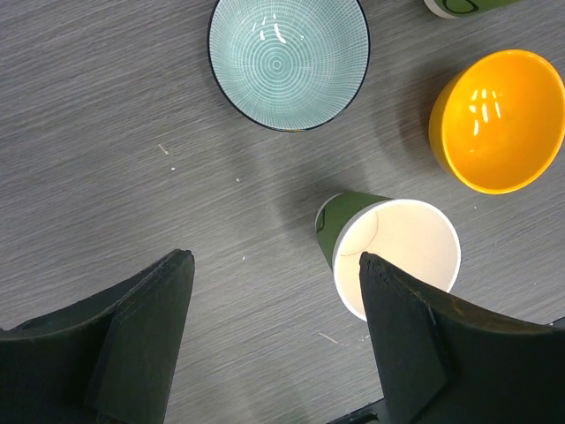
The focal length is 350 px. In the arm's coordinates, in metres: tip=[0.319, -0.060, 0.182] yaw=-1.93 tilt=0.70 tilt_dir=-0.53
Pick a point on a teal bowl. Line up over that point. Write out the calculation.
Teal bowl: at (289, 59)
Spot straight below the gripper: (250, 199)
Gap right in the picture ≈ 0.031 m
Gap up in the picture ≈ 0.116 m
Picture right, in the arm's axes = (cos(yaw), sin(yaw)) = (cos(-1.93), sin(-1.93)) = (-0.352, -0.936)
Picture up, in the arm's axes = (-sin(yaw), cos(yaw)) = (0.936, -0.352)
Move = gap right × picture right + gap up × picture up = 0.031 × (-0.352, -0.936) + 0.116 × (0.936, -0.352) = (0.098, -0.070) m
Target = tip + move = (0.319, -0.060) + (0.098, -0.070) = (0.417, -0.130) m
Length of the move = √(0.098² + (-0.070)²) = 0.120 m
Lined up already (within 0.02 m)? 0.120 ≥ 0.02, so no
